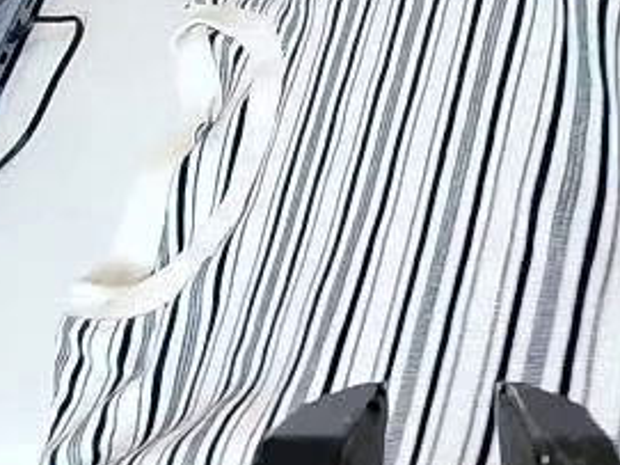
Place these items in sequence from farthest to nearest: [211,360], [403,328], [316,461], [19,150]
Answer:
[19,150]
[211,360]
[403,328]
[316,461]

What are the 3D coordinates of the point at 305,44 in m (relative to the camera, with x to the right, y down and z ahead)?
(0.000, -0.075, 0.312)

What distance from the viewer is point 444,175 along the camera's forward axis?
20.6 centimetres

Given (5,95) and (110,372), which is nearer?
(110,372)

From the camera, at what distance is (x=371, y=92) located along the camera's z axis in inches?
10.16

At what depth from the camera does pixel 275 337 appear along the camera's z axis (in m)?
0.23

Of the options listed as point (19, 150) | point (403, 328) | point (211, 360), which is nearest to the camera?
point (403, 328)

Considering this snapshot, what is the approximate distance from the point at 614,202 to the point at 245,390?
0.425 ft

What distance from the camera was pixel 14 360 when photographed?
15.27 inches

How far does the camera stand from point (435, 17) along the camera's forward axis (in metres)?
0.25

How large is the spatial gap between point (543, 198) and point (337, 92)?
122mm

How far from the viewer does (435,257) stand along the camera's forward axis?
0.19 metres

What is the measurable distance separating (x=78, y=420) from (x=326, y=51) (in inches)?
6.97

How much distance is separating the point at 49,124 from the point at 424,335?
0.41 m

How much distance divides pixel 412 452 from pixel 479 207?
69mm

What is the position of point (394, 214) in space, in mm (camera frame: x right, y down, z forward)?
(26, -6, 215)

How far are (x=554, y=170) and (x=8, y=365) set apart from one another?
319 millimetres

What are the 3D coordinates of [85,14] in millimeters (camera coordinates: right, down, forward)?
(-151, -147, 581)

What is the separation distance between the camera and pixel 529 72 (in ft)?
0.65

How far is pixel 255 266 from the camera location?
260 mm

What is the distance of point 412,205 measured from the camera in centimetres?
21.0

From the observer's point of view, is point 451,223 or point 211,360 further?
point 211,360

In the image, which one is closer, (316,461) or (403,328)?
(316,461)
